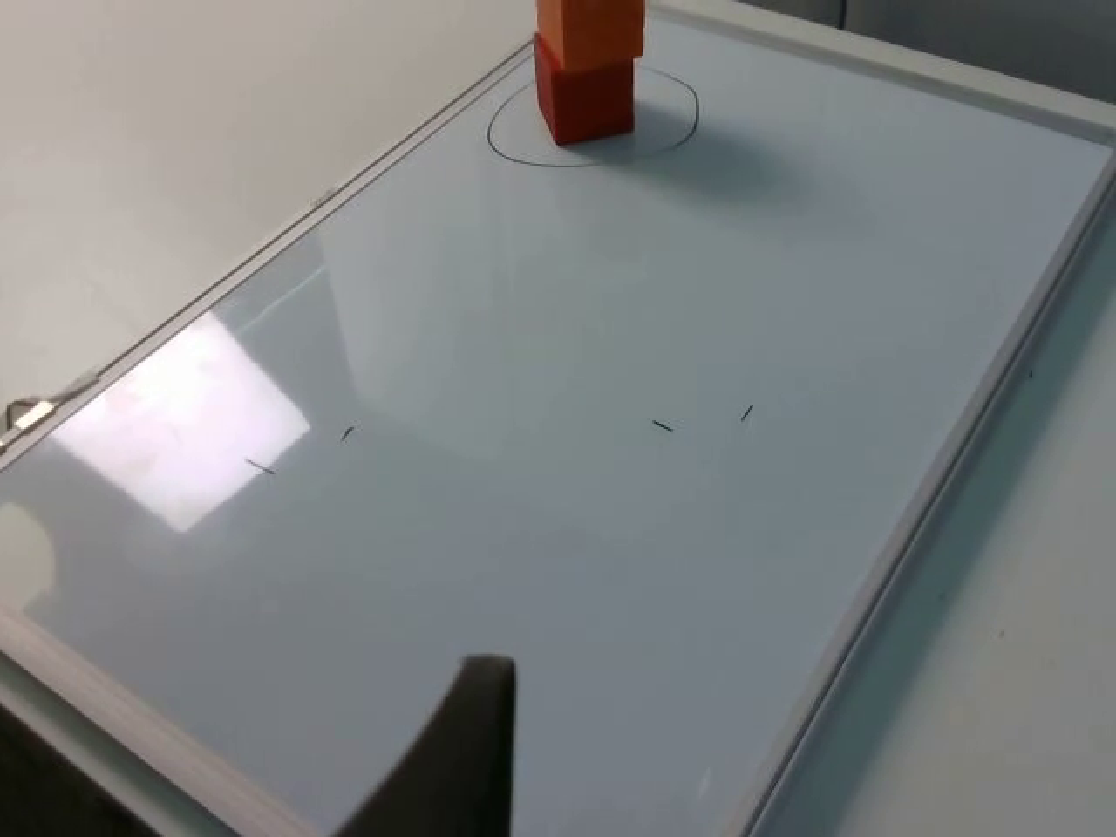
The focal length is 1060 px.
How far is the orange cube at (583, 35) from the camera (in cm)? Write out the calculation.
Physical size ~ 5.8 cm
Endpoints: (541, 35), (642, 35)
Size in pixels = 642 - 541 = 101 px
Depth = focal length * physical size / size in pixels = 1060 * 5.8 / 101 = 60.9 cm
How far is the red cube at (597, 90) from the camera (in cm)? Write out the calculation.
Physical size ~ 5.9 cm
Endpoints: (537, 90), (633, 90)
Size in pixels = 633 - 537 = 96 px
Depth = focal length * physical size / size in pixels = 1060 * 5.9 / 96 = 65.1 cm
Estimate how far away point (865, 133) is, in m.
0.653
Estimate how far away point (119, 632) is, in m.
0.442
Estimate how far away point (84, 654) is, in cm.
43.6
